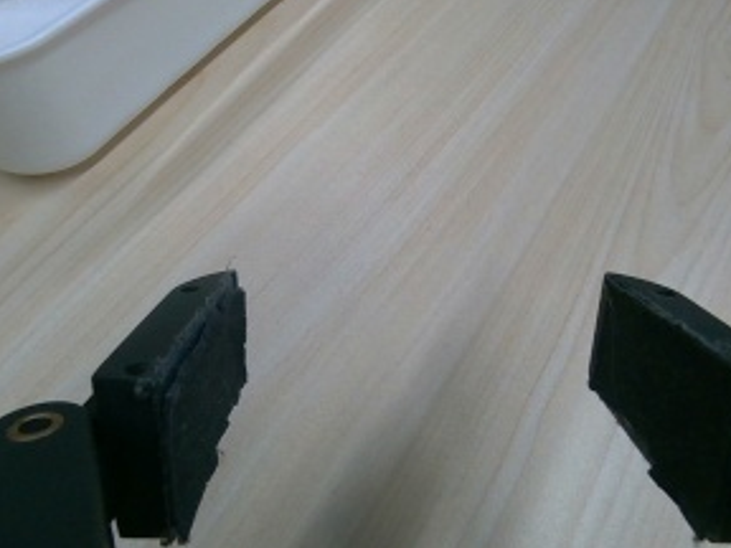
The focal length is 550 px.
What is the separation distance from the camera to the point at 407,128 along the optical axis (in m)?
0.196

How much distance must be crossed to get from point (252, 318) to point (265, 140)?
6.7cm

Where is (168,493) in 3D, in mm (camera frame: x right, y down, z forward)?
(-25, 28, 69)

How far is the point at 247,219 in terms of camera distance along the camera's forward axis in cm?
17.1

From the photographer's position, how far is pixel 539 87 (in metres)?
0.213

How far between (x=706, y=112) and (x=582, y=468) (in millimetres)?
158

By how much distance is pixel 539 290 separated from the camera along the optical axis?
0.167m

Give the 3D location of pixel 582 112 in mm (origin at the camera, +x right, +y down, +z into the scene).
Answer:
(83, -62, 209)

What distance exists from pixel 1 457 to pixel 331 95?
167 millimetres

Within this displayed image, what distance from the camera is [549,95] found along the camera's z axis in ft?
0.697

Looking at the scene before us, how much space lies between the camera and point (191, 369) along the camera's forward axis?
7.5 centimetres

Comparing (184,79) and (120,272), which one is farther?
(184,79)

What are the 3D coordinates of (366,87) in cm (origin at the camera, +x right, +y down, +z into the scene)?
(0.0, -7.0, 20.4)

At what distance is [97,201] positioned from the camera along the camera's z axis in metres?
0.169

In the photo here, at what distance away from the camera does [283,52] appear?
0.689 ft

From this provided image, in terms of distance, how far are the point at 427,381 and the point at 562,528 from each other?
48 mm

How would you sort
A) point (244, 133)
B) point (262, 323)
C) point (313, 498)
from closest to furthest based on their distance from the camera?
point (313, 498)
point (262, 323)
point (244, 133)

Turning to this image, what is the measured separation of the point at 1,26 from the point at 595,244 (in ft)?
0.745

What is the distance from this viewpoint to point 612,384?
9.2 cm

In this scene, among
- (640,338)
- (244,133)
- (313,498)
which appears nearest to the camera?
(640,338)

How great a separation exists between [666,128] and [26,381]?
230 mm

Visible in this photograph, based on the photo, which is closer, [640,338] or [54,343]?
[640,338]

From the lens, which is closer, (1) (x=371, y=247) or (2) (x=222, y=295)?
(2) (x=222, y=295)
